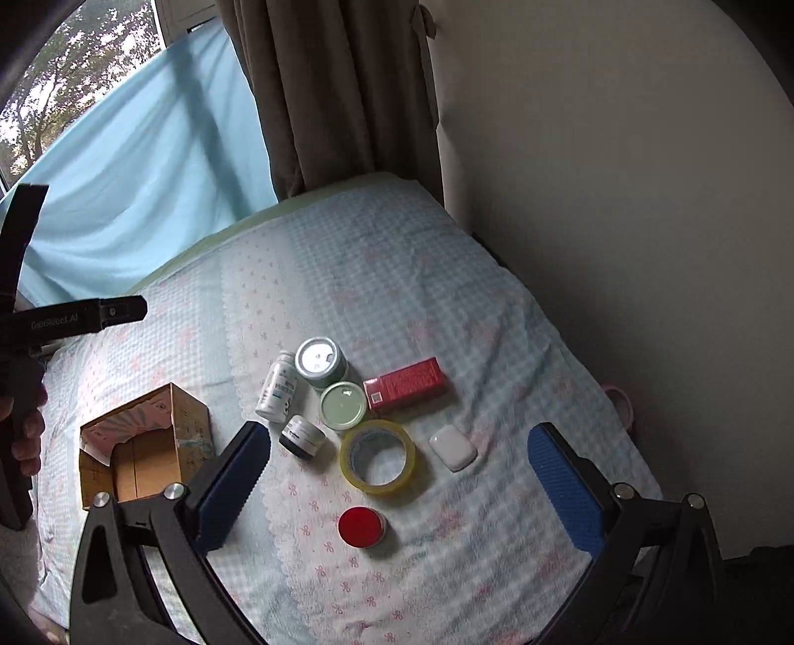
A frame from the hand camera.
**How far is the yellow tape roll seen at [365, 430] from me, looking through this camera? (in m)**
Roughly 0.377 meters.

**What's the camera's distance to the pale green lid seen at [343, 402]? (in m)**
It's 0.394 meters away.

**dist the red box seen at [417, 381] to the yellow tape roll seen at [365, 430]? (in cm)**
About 9.3 centimeters apart.

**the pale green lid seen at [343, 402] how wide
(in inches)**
2.6 inches wide.

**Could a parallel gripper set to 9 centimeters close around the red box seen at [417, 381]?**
Yes

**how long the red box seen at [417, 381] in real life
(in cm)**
Best guess, 10.5 centimeters.

